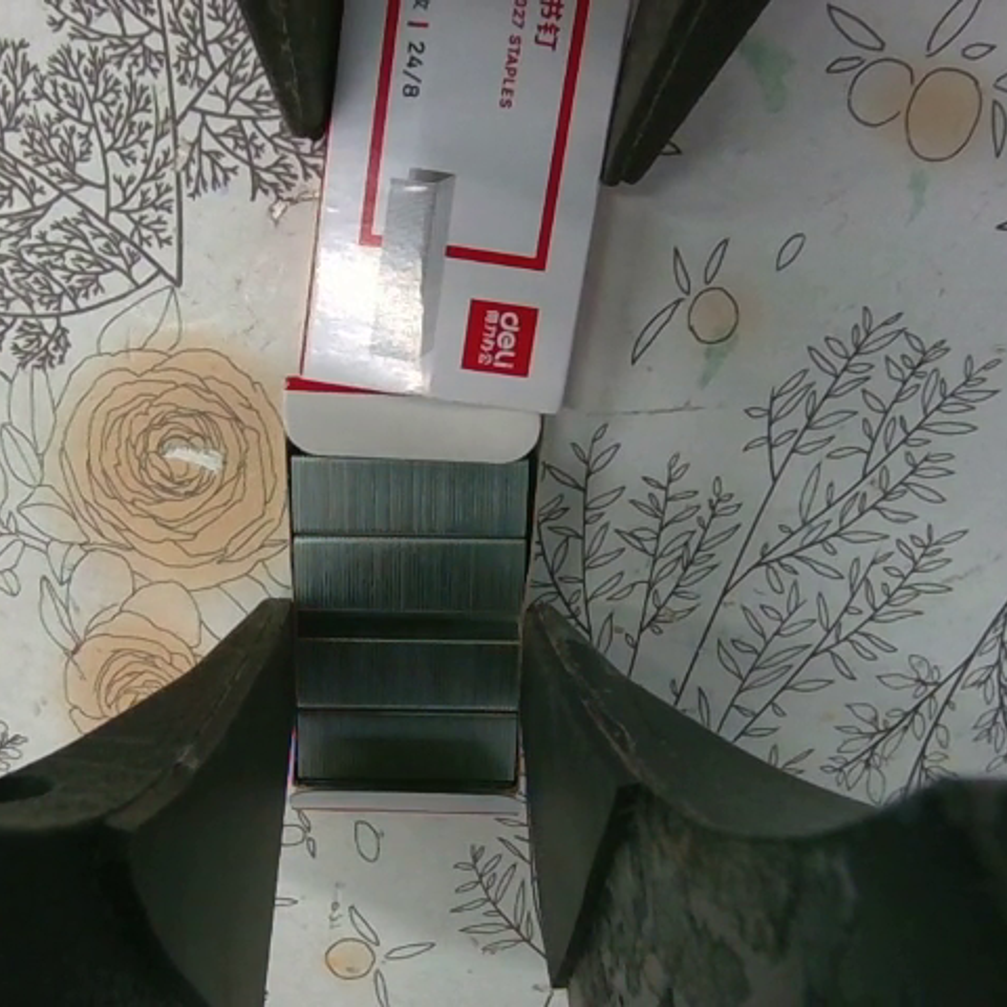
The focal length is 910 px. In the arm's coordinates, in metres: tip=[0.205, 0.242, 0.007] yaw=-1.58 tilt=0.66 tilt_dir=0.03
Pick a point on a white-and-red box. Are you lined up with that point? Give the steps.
White-and-red box: pixel (475, 78)
Where the gripper would land if lowered vertically: (408, 625)
Gap right in the picture ≈ 0.010 m
Gap up in the picture ≈ 0.081 m
Picture right, in the arm's axes = (cos(yaw), sin(yaw)) = (cos(-1.58), sin(-1.58)) = (-0.009, -1.000)
Picture up, in the arm's axes = (-sin(yaw), cos(yaw)) = (1.000, -0.009)
Move = gap right × picture right + gap up × picture up = 0.010 × (-0.009, -1.000) + 0.081 × (1.000, -0.009) = (0.081, -0.011) m
Goal = tip + move = (0.205, 0.242) + (0.081, -0.011) = (0.286, 0.231) m
Length of the move = √(0.081² + (-0.011)²) = 0.082 m
Lined up (within 0.02 m)? 0.082 ≥ 0.02, so no
